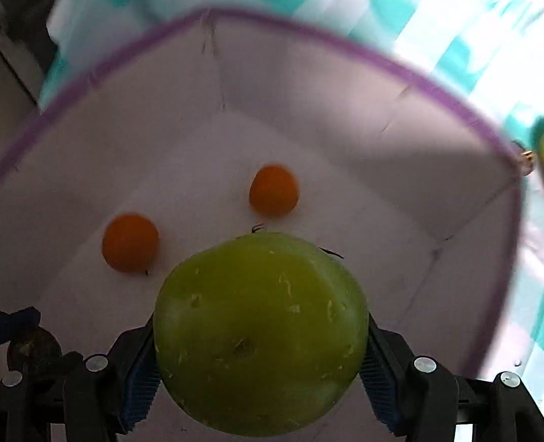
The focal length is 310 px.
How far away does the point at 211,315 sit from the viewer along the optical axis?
70 mm

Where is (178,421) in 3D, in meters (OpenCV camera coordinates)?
(-0.066, 0.144, 0.181)

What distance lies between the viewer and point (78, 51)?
0.590 feet

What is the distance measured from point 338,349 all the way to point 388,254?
0.576 feet

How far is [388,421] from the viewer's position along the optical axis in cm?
6.5

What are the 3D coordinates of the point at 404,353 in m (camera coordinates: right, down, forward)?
(0.039, 0.038, 0.079)

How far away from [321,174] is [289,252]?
0.623 ft

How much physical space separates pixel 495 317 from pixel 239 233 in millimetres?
186

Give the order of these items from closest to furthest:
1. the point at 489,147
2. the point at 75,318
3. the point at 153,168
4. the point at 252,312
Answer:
the point at 252,312, the point at 489,147, the point at 75,318, the point at 153,168

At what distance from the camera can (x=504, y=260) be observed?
0.113 m

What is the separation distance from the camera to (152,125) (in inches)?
9.29

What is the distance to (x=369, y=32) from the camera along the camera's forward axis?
0.291 meters

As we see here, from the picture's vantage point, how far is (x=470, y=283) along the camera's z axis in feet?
0.443

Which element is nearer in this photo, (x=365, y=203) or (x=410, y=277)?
(x=410, y=277)

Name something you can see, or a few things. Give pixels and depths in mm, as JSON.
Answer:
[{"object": "large green apple", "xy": [260, 335], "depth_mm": 67}]

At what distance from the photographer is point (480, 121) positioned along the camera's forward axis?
5.60 inches

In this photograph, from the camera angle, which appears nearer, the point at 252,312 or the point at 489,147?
the point at 252,312

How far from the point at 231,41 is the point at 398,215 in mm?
194
